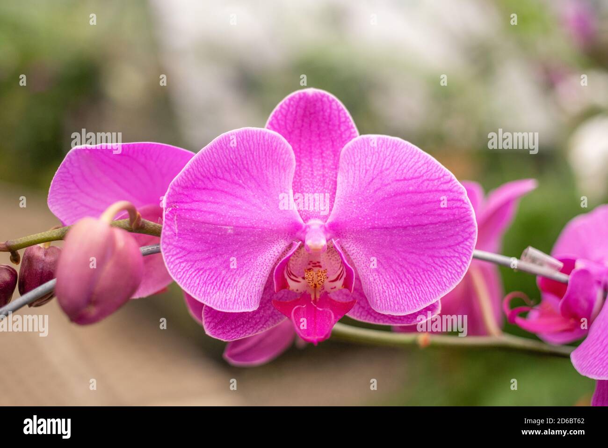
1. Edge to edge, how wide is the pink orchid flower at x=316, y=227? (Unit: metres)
The width of the pink orchid flower at x=316, y=227 is 0.103 m.
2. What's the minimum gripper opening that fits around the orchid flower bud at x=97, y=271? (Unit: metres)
For the orchid flower bud at x=97, y=271, the width is 0.024 m.
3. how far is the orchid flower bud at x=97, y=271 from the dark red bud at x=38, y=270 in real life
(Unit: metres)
From the dark red bud at x=38, y=270 to the orchid flower bud at x=97, y=271 it is 0.036 m.
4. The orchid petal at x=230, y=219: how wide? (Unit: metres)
To fit around the orchid petal at x=230, y=219, the fingers should spread 0.043 m.
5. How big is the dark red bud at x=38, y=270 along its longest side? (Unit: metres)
End to end, the dark red bud at x=38, y=270 spans about 0.019 m.
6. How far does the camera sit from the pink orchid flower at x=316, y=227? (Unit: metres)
The pink orchid flower at x=316, y=227 lies at roughly 0.237 m from the camera.
